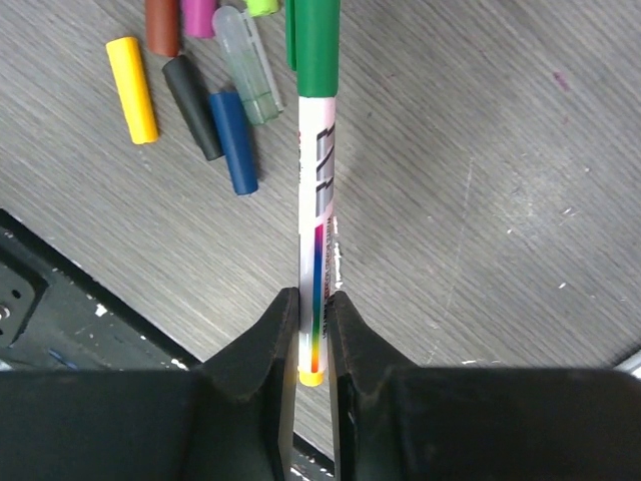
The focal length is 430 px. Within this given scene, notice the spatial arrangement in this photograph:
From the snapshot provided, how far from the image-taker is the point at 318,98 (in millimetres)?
112

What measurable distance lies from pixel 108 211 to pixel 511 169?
0.190m

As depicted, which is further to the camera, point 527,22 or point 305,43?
point 527,22

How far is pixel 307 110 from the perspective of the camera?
0.113 metres

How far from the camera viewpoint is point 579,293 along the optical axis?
183 mm

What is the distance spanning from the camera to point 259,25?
164 millimetres

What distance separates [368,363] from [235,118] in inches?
4.80

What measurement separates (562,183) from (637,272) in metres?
0.050

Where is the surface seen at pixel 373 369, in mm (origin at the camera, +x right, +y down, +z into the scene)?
(10, 23, 79)

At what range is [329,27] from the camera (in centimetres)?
10.5

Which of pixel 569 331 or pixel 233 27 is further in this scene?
pixel 569 331

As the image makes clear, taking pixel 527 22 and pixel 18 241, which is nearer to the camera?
pixel 527 22

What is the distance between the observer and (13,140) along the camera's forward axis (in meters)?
0.214

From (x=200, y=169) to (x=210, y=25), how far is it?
0.062 meters

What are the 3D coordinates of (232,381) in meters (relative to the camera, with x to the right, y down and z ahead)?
(-0.015, 0.024, 0.072)

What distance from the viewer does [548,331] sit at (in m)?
0.194

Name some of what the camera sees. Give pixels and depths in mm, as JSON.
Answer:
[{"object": "whitish pen", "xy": [315, 190], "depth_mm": 122}]

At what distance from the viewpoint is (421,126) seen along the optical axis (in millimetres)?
168
